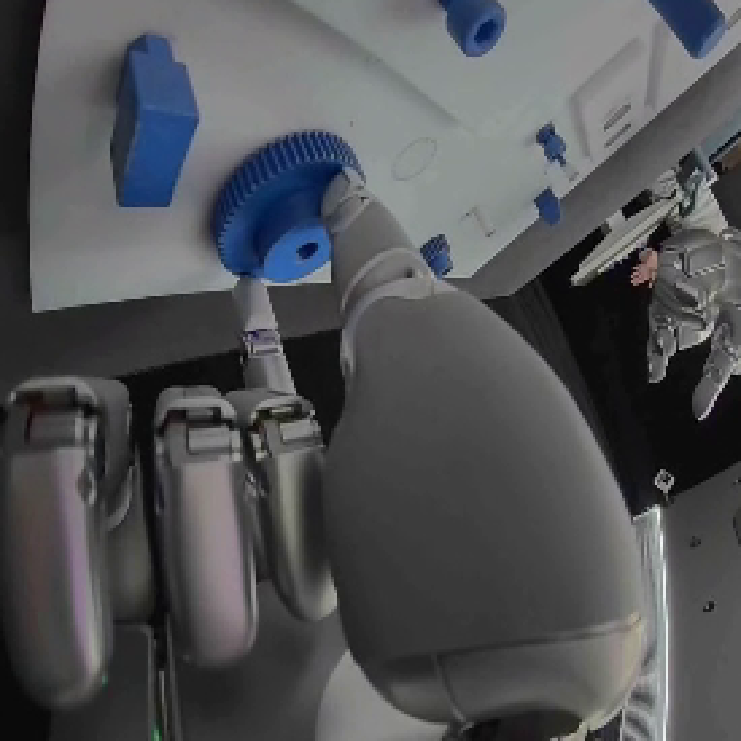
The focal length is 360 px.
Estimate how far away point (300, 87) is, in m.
0.09
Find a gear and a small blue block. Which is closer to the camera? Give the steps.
Gear: at (281, 206), depth: about 11.2 cm
Small blue block: at (154, 117), depth: about 5.4 cm
Comparison: 5.4 < 11.2
Closer: small blue block
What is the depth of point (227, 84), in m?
0.08
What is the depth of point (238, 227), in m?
0.11
